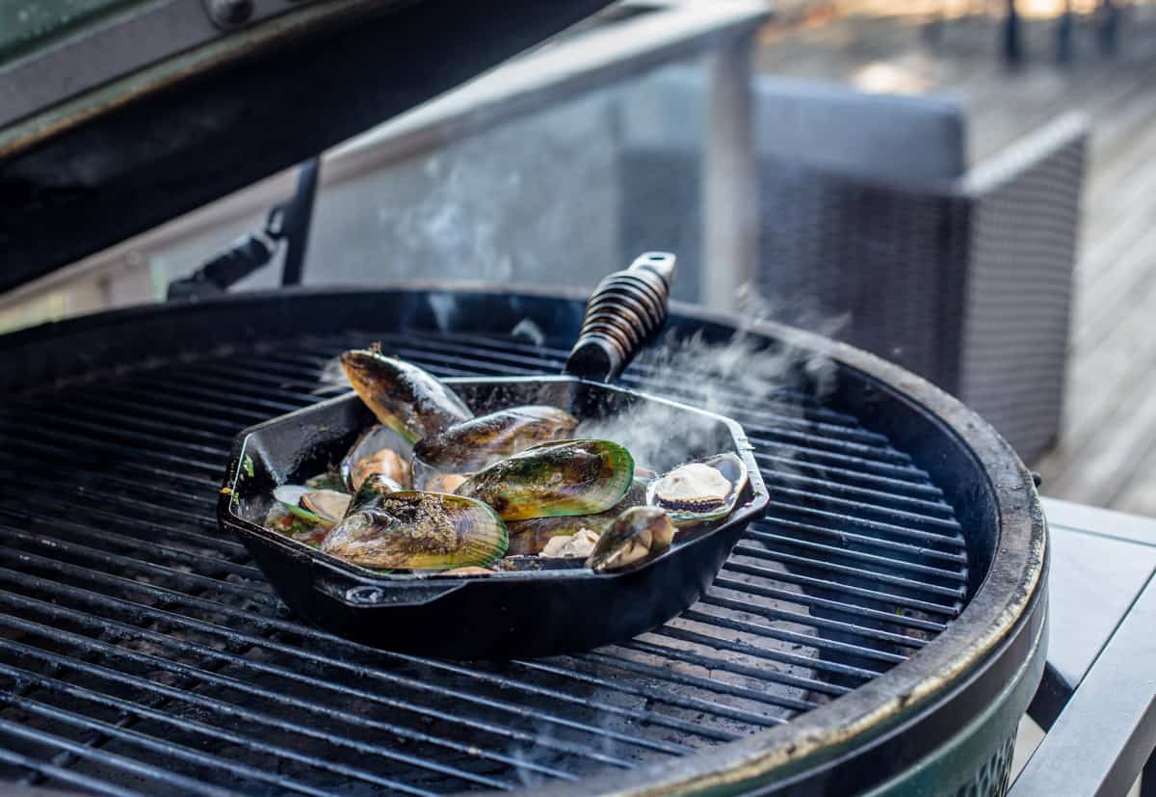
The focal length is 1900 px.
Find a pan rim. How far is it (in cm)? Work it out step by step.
Position in the image: (495, 577)
Endpoints: (218, 503), (763, 480)
Size in pixels = √((763 − 218)² + (503 − 480)²) = 545 px
True size ≈ 27.6 cm
Distance = focal length × true size ÷ size in pixels = 1900 × 27.6 ÷ 545 = 96.2 cm
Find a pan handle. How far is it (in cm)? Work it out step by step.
Position in the image: (622, 317)
Endpoints: (582, 376), (667, 252)
Size in pixels = √((667 − 582)² + (376 − 252)²) = 150 px
True size ≈ 8.7 cm
Distance = focal length × true size ÷ size in pixels = 1900 × 8.7 ÷ 150 = 110.2 cm
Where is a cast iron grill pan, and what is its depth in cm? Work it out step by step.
Position in the image: (504, 595)
Endpoints: (264, 571), (745, 442)
Size in pixels = √((745 − 264)² + (571 − 442)²) = 498 px
True size ≈ 25.2 cm
Distance = focal length × true size ÷ size in pixels = 1900 × 25.2 ÷ 498 = 96.1 cm
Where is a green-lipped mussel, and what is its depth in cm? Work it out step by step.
Position in the image: (420, 532)
Endpoints: (323, 539), (505, 530)
Size in pixels = √((505 − 323)² + (539 − 530)²) = 182 px
True size ≈ 9.2 cm
Distance = focal length × true size ÷ size in pixels = 1900 × 9.2 ÷ 182 = 96.0 cm
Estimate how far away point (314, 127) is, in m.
1.302
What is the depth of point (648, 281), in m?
1.116
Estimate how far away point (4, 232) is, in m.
1.249
